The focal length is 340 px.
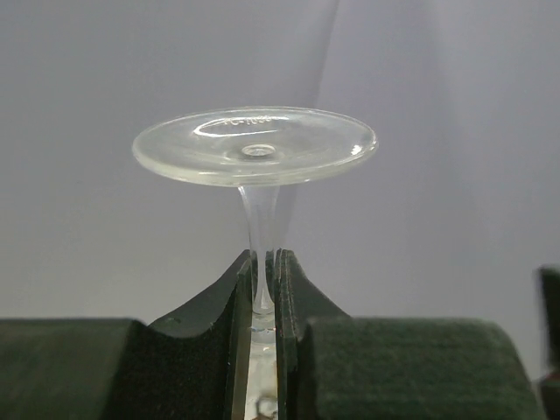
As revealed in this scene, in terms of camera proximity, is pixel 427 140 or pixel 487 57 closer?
pixel 487 57

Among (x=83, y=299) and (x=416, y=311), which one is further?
(x=416, y=311)

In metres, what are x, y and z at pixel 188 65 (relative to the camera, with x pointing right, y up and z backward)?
(-0.149, 0.236, -0.538)

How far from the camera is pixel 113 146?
495 mm

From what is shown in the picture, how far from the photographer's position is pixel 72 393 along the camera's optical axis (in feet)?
0.10

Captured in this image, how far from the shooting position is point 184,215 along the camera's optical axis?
674mm

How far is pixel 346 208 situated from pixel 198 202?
39.0 centimetres

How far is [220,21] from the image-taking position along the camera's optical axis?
1.815 feet

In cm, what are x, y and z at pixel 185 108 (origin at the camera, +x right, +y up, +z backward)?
(-16.5, 17.7, -57.3)

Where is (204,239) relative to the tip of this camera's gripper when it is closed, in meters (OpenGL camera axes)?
(-0.164, -0.035, -0.595)

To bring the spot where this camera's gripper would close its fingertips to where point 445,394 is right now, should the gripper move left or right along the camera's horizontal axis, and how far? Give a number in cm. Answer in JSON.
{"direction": "right", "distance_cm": 2.1}

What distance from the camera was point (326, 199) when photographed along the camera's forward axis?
0.91m

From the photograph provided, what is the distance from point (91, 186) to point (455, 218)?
737 millimetres

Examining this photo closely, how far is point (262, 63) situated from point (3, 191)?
482mm

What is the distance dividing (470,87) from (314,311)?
77.1cm

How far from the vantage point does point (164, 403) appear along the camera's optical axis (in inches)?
1.76

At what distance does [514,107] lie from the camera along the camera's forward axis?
0.66 m

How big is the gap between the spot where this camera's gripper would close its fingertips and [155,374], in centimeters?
10.9

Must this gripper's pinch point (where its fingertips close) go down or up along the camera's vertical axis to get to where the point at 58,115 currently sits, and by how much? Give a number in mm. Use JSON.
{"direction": "up", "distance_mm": 141}

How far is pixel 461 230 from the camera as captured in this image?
78.6cm

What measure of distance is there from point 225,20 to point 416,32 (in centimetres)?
41.6

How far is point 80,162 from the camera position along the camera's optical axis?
0.47 meters

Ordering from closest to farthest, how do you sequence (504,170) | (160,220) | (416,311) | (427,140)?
(160,220)
(504,170)
(427,140)
(416,311)

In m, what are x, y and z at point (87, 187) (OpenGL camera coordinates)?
(-0.283, 0.039, -0.493)

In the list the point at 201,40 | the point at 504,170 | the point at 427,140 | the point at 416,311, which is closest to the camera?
the point at 201,40

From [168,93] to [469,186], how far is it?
0.64 metres
